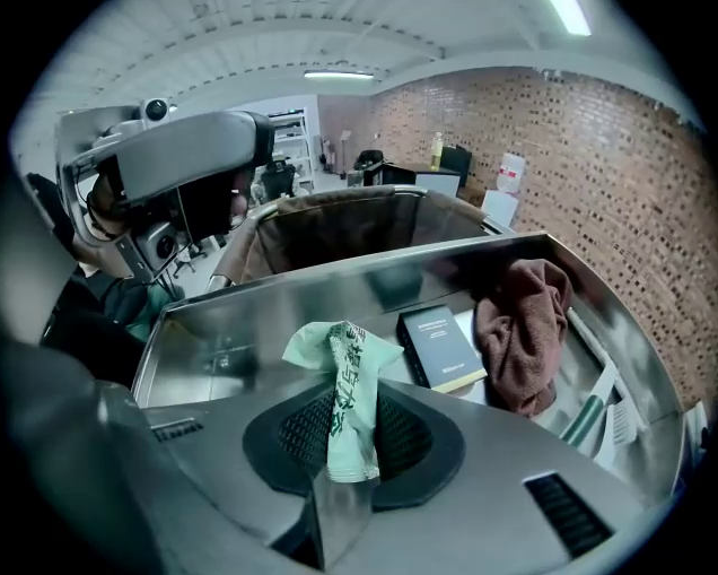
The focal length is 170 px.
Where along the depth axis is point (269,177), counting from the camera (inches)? about 107.4 in
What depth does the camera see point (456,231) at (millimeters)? about 360 mm
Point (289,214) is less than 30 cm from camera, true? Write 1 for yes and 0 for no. 0
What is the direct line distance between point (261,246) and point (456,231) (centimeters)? about 46.0 cm
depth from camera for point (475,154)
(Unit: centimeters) about 228.2 cm
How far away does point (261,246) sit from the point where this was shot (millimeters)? about 362 mm
